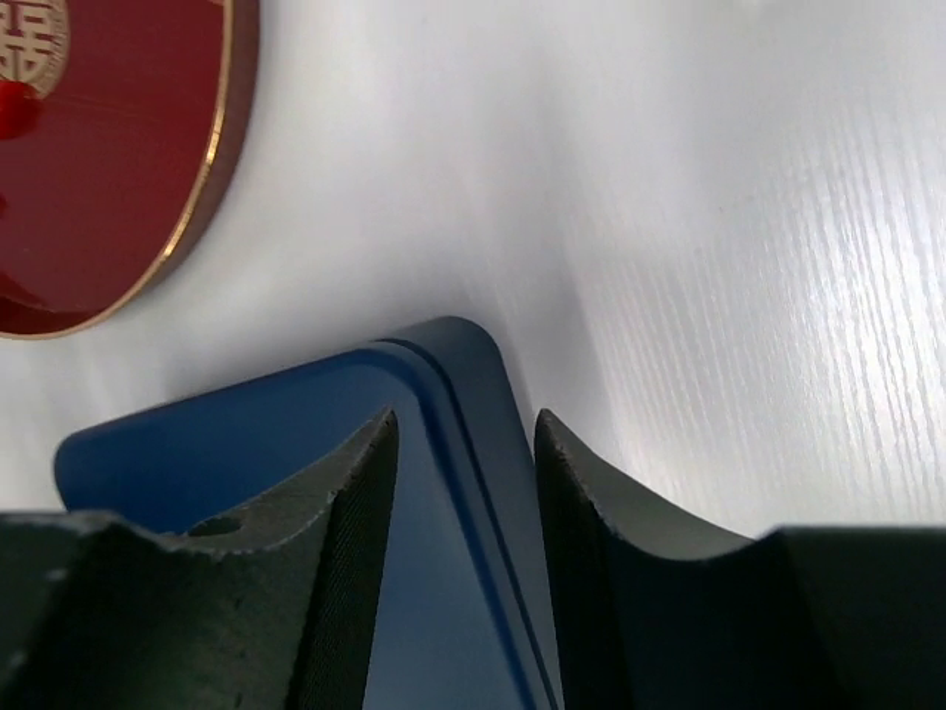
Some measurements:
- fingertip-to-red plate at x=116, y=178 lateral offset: 17 cm to the left
